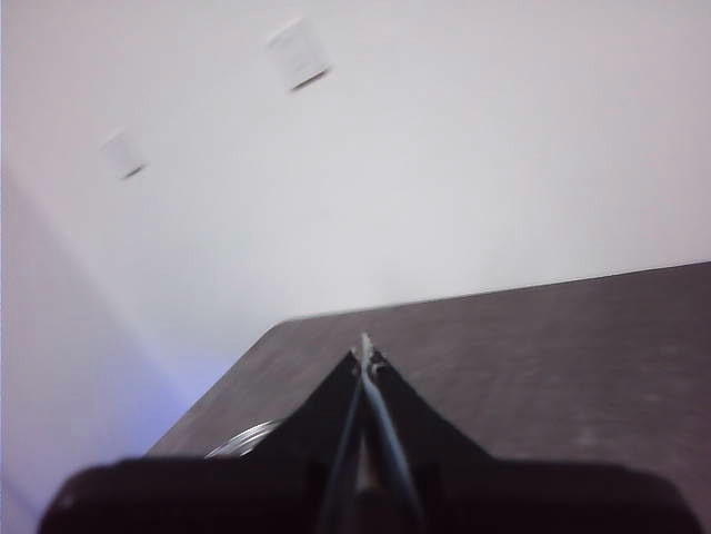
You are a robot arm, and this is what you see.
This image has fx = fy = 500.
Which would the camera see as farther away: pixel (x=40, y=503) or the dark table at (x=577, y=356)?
pixel (x=40, y=503)

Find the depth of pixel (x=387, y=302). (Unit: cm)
104.1 centimetres

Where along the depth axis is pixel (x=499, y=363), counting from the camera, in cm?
70.7 centimetres

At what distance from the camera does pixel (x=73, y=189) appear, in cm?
136.7 centimetres

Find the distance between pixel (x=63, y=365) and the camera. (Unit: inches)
56.6 inches

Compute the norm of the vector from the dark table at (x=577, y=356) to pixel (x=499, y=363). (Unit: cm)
10.4 centimetres

